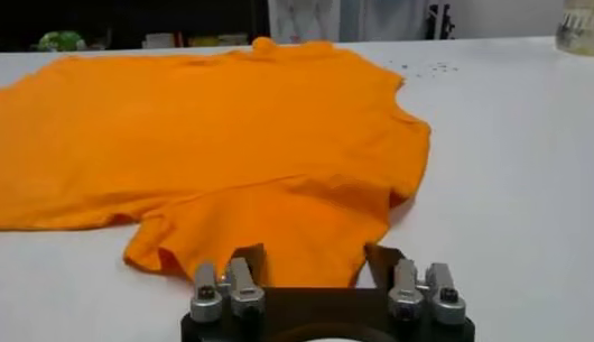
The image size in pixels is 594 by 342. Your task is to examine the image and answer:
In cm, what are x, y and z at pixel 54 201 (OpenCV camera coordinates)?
(-18.5, 2.3, 28.1)

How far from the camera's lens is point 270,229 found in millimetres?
242

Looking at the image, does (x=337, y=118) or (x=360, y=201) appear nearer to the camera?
(x=360, y=201)

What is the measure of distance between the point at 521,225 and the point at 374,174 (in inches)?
4.16

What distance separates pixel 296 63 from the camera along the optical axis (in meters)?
0.566

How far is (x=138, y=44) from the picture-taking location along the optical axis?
196.0 centimetres

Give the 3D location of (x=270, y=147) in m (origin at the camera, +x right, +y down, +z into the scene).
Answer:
(-0.024, -0.022, 0.343)

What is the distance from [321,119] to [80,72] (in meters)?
0.409

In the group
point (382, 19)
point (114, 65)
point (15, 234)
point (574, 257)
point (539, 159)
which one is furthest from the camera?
point (382, 19)

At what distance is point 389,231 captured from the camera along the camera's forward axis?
0.805ft

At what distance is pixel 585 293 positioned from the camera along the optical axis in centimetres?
19.7

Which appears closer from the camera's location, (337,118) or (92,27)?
(337,118)

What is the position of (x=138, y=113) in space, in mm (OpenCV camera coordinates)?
(-181, -65, 423)

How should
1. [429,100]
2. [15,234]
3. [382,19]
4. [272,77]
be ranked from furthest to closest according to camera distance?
[382,19], [272,77], [429,100], [15,234]

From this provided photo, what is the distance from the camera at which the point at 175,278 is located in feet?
0.711

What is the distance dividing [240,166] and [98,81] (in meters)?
0.340

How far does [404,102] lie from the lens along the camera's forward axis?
1.410 feet

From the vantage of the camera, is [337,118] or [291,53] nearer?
[337,118]

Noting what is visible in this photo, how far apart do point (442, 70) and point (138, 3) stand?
1816 millimetres

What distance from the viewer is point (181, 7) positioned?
1862mm

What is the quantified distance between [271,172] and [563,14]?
554 mm

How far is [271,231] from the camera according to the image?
0.792ft

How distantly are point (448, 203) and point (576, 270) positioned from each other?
0.272 feet
